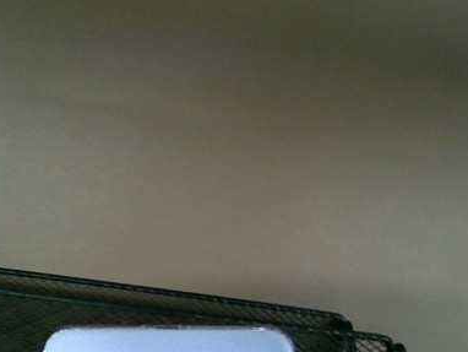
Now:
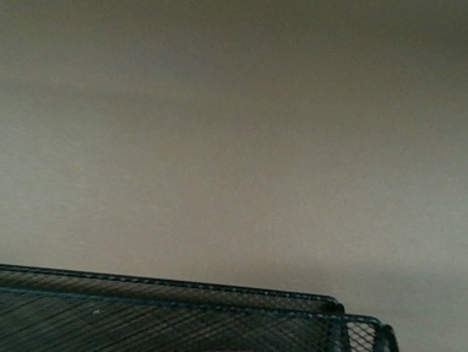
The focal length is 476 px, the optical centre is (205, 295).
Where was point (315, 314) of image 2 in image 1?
[324, 330]
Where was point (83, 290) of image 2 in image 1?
[101, 298]
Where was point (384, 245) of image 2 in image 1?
[390, 266]
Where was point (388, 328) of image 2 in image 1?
[401, 346]
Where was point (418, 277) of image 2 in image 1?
[421, 298]
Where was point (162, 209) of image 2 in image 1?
[181, 223]
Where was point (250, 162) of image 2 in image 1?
[267, 182]
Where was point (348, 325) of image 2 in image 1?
[361, 342]
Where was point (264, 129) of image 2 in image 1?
[281, 151]
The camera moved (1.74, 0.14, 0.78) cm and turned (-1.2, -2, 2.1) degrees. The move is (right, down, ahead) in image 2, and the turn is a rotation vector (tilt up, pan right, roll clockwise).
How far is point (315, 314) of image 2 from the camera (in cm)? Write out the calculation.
Same point in image 1: (324, 330)
Lens distortion: small
Corrected for the turn = (324, 330) rotated by (1.2, 2, -2.1) degrees = (343, 316)
Parallax in x = 343 - 315 = 28 px
Pixels from centre = 343 - 205 = 138 px
Depth = (focal length * move right - pixels from centre * move ahead) / parallax = (476 * 1.74 - 138 * 0.78) / 28 = (828.24 - 107.64) / 28 = 720.6 / 28 = 25.7 cm
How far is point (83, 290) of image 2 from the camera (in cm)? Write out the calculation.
Same point in image 1: (101, 298)
Lens distortion: small
Corrected for the turn = (101, 298) rotated by (1.2, 2, -2.1) degrees = (118, 292)
Parallax in x = 118 - 83 = 35 px
Pixels from centre = 118 - 205 = -87 px
Depth = (focal length * move right - pixels from centre * move ahead) / parallax = (476 * 1.74 - (-87) * 0.78) / 35 = (828.24 - (-67.86)) / 35 = 896.1 / 35 = 25.6 cm
